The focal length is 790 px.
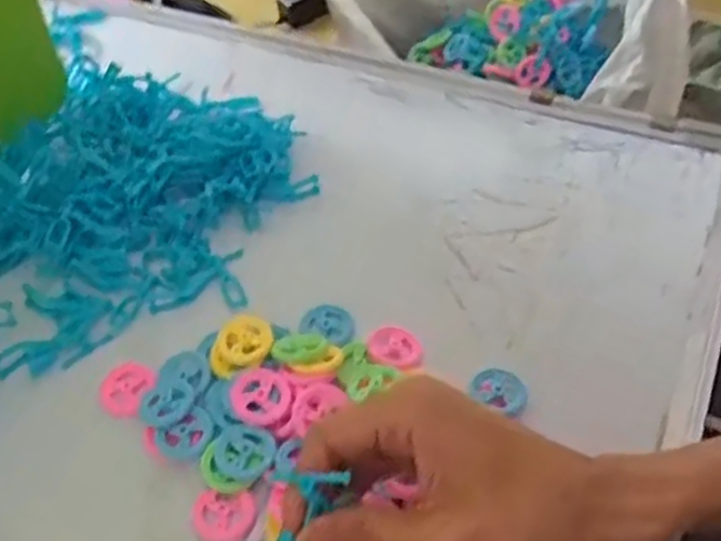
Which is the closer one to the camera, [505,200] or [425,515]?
[425,515]

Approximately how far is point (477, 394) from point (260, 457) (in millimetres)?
114

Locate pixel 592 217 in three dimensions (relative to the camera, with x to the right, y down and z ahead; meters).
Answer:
(0.144, -0.033, 0.498)

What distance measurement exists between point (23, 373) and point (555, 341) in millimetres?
292

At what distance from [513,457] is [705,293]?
8.27 inches

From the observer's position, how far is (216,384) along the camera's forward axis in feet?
1.34

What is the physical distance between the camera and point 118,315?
45.3cm

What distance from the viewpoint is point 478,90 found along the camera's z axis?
572 millimetres

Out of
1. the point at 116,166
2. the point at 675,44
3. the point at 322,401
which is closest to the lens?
the point at 322,401

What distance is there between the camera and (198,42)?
2.042ft

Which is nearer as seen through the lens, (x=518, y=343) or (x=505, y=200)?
(x=518, y=343)

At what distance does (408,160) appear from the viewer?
1.752 ft

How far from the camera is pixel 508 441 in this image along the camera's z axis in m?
0.29

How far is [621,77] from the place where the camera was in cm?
66.2

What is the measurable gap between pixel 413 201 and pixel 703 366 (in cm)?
19.5

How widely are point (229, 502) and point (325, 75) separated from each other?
0.34 meters

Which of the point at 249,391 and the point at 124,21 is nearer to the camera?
the point at 249,391

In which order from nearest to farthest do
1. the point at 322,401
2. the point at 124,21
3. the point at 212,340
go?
the point at 322,401 → the point at 212,340 → the point at 124,21

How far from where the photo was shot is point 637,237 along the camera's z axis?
482 millimetres

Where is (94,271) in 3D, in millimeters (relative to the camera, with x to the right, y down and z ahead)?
(-157, 1, 466)

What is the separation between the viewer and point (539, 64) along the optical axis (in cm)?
70.3

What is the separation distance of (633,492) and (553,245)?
215 mm

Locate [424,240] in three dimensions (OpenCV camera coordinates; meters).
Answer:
(0.039, -0.018, 0.484)
